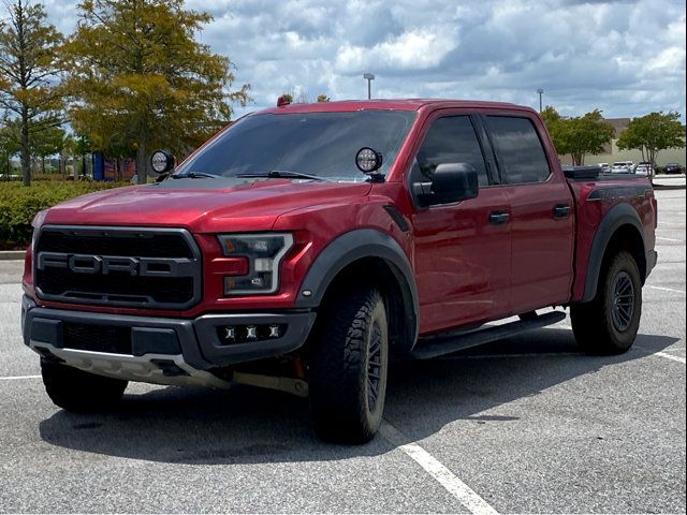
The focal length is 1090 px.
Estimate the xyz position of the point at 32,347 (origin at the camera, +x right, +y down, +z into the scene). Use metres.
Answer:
(-1.64, 0.47, 5.74)

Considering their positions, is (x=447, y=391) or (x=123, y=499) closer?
(x=123, y=499)

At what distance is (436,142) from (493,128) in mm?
805

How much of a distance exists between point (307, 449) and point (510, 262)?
2.14m

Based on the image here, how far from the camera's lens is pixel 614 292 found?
332 inches

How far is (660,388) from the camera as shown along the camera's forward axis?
720cm

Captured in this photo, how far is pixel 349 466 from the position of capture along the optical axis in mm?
5383

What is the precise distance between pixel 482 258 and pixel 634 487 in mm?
2201

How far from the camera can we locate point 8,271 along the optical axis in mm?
17047

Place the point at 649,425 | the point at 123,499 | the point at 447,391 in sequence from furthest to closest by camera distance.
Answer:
the point at 447,391
the point at 649,425
the point at 123,499

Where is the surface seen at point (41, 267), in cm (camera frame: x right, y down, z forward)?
(-160, 5, 578)

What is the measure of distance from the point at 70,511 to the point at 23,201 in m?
15.3

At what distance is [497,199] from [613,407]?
1.51 metres

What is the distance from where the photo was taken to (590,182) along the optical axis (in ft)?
27.1

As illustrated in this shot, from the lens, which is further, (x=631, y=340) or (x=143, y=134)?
(x=143, y=134)

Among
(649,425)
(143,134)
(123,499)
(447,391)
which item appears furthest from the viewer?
(143,134)

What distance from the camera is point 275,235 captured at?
17.6ft

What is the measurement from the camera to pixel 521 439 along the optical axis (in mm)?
5887

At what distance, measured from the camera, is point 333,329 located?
5.58 m

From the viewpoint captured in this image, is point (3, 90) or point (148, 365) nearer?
point (148, 365)

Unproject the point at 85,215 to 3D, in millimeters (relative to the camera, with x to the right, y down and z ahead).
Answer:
(-1334, -219, 5629)

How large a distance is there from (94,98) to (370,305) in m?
37.1

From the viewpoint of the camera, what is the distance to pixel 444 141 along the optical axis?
6.96 metres
